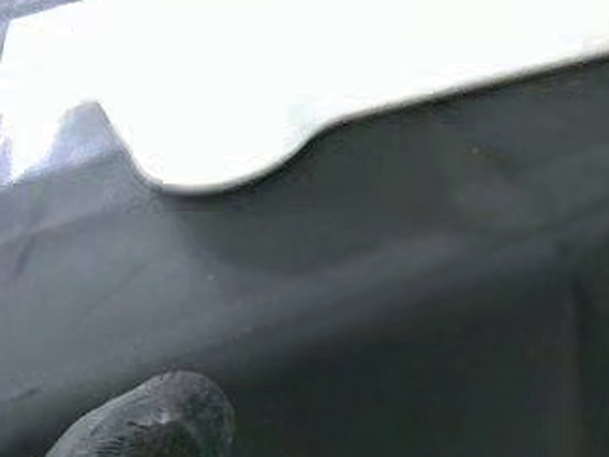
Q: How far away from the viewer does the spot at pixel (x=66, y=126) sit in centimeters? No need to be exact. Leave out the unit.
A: 29
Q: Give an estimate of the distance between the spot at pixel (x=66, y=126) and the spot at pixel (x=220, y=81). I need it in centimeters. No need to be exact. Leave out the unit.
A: 9
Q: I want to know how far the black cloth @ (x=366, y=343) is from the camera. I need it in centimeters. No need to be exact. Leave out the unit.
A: 19
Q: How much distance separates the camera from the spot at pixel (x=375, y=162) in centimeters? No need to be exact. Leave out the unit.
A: 22
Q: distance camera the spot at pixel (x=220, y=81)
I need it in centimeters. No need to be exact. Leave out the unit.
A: 22
